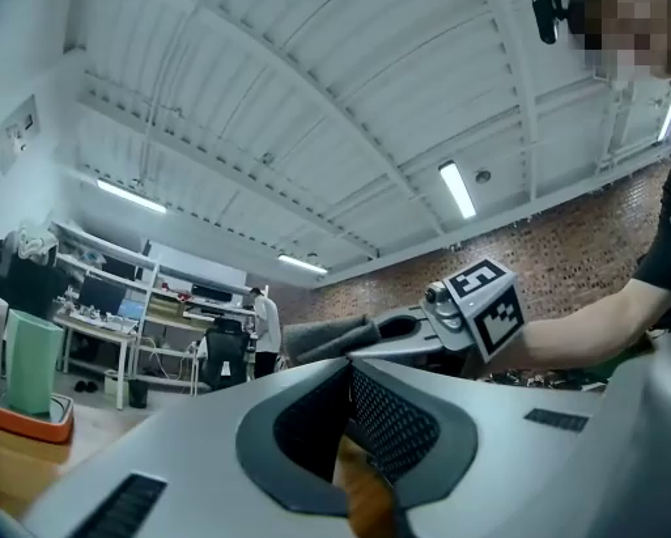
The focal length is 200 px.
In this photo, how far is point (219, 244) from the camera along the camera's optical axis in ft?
12.331

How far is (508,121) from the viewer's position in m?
1.336

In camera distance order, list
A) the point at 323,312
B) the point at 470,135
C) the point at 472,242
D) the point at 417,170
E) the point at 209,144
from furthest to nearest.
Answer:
the point at 323,312 > the point at 472,242 > the point at 417,170 > the point at 209,144 > the point at 470,135

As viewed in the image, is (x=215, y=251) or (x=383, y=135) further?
(x=215, y=251)

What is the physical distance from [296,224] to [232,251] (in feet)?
5.540

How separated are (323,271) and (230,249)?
6.828 feet

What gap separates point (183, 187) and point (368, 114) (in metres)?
2.748

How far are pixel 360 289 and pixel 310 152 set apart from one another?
310.4 cm

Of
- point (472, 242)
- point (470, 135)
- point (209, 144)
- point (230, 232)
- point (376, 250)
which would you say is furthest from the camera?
point (376, 250)

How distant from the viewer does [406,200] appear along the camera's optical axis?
2.829m

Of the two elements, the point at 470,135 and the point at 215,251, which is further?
the point at 215,251

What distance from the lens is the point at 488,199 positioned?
8.612ft

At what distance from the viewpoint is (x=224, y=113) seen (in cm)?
155.8

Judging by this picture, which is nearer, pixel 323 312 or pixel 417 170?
pixel 417 170

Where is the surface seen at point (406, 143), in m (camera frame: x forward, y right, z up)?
(1.918, 0.786, 1.440)

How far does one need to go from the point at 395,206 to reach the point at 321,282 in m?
3.019

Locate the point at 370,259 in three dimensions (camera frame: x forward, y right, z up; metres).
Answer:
(4.506, 0.816, 0.211)

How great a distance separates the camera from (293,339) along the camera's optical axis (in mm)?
192

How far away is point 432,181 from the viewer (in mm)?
2420

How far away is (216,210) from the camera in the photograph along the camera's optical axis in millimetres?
3020

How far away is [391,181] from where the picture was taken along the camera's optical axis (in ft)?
8.086

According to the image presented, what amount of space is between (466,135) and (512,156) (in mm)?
860

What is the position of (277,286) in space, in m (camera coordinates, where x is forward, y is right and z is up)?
(6.134, -1.809, -0.539)
